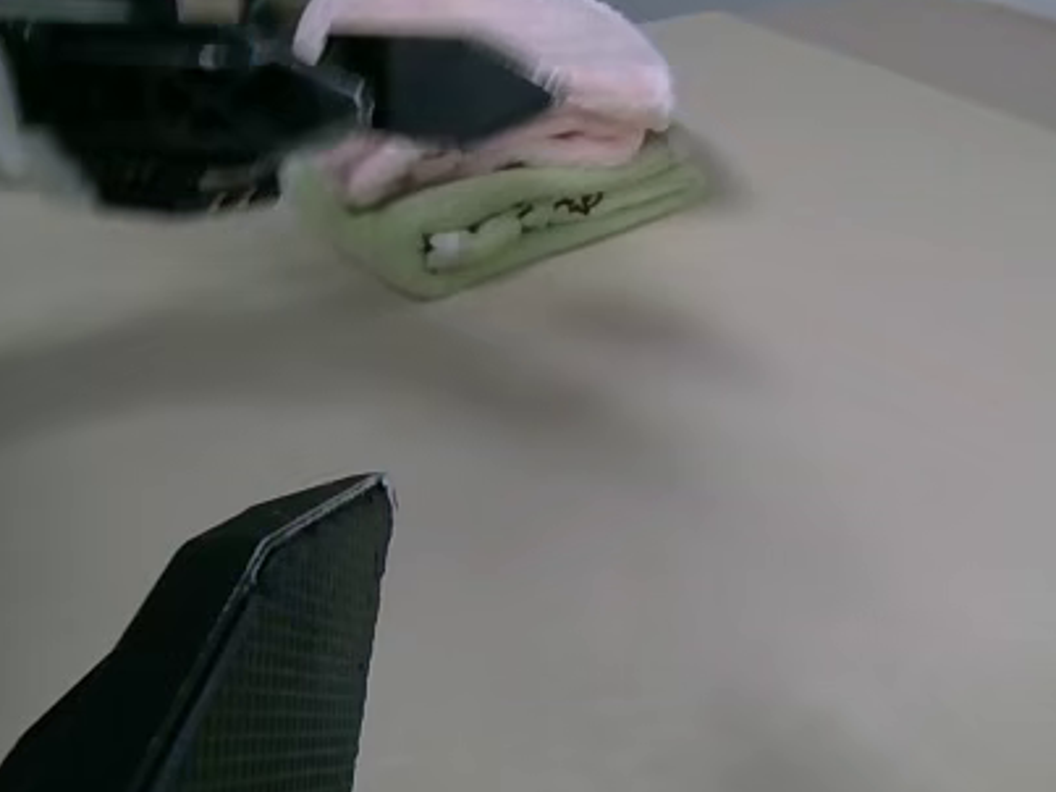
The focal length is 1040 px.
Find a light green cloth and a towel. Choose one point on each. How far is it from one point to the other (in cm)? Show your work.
Light green cloth: at (520, 218), depth ≈ 43.9 cm
Towel: at (606, 77), depth ≈ 41.9 cm
Gap across the image ≈ 6.5 cm
Depth gap = 43.9 − 41.9 = 2.0 cm
Straight-line distance = √(gap across the image² + depth gap²) = √(6.5² + 2.0²) = 6.8 cm
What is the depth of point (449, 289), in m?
0.43
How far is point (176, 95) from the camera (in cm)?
22.0
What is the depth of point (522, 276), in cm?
44.6
